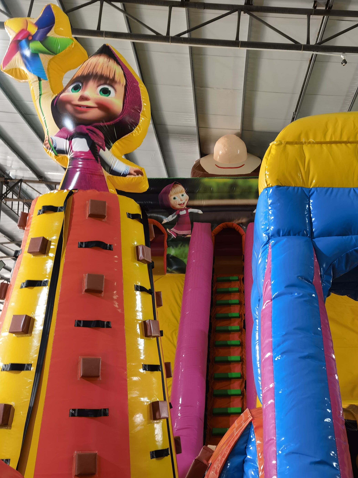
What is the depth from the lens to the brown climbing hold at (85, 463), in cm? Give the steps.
Edge pixels: (85, 451), (85, 475)
Actual size across the line of sight ≈ 16.2 cm
Size in the image = 475 - 451 = 24 px
Focal length ≈ 550 px
Depth = focal length * actual size / size in the image = 550 * 16.2 / 24 = 371.2 cm
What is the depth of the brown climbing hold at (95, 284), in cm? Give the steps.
Edge pixels: (83, 283), (104, 283)
Actual size across the line of sight ≈ 15.5 cm
Size in the image = 104 - 83 = 21 px
Depth = focal length * actual size / size in the image = 550 * 15.5 / 21 = 406.0 cm
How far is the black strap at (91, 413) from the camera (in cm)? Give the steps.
Edge pixels: (69, 413), (108, 412)
Actual size across the line of sight ≈ 28.0 cm
Size in the image = sqrt((108 - 69)^2 + (413 - 412)^2) = 39 px
Depth = focal length * actual size / size in the image = 550 * 28.0 / 39 = 394.9 cm
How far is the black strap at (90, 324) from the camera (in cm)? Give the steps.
Edge pixels: (74, 323), (111, 324)
Actual size across the line of sight ≈ 27.5 cm
Size in the image = sqrt((111 - 74)^2 + (324 - 323)^2) = 37 px
Depth = focal length * actual size / size in the image = 550 * 27.5 / 37 = 408.8 cm
